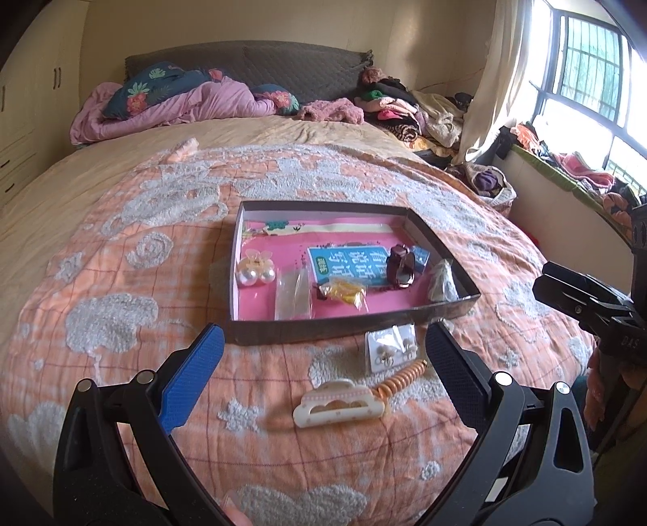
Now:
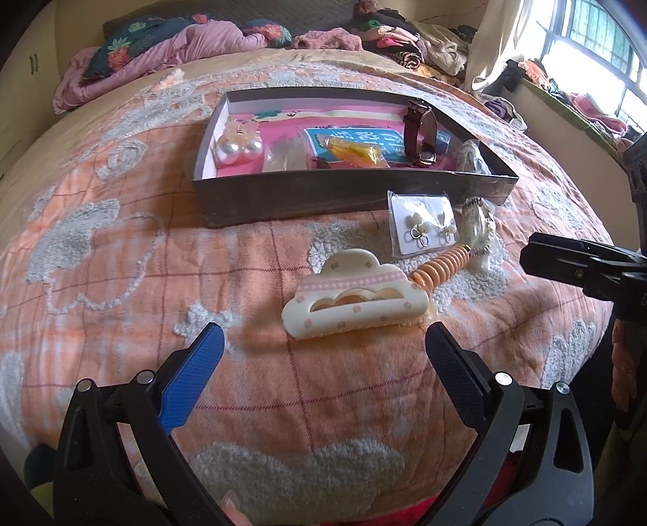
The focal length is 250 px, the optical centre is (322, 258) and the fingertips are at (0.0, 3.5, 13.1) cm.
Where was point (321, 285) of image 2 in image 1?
[317, 397]
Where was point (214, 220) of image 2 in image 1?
[242, 341]
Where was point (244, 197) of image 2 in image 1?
[264, 331]
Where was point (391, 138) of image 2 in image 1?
[378, 258]
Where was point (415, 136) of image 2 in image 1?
[395, 272]
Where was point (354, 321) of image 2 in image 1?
[336, 419]
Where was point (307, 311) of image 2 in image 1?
[308, 413]
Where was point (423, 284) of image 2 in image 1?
[385, 394]
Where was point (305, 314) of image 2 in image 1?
[307, 415]
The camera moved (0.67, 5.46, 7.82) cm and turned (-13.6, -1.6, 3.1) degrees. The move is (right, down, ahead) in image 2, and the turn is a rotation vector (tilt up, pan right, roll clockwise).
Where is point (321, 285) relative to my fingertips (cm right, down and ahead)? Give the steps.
In image 1: (317, 397)
Lens distortion: too large to triangulate
Depth by eye: about 12.7 cm
Right of the camera = (x - centre x) * depth / focal length = (321 - 322) * 12.7 / 250 = -0.1 cm
Down from the camera = (y - centre y) * depth / focal length = (285 - 258) * 12.7 / 250 = 1.4 cm
Offset = (right, down, depth) - fingertips = (-0.1, 1.4, 12.7) - (0.0, 3.5, 13.1) = (-0.1, -2.1, -0.4) cm
Would closing now pinch that exact spot? no
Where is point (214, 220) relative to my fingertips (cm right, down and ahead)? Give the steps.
In image 1: (242, 341)
Lens distortion: too large to triangulate
Depth by eye: about 15.7 cm
Right of the camera: about -7.3 cm
Down from the camera: about -2.6 cm
Offset = (right, down, depth) - fingertips = (-7.3, -2.6, 15.7) - (0.0, 3.5, 13.1) = (-7.3, -6.1, 2.6) cm
Would closing now pinch that exact spot? no
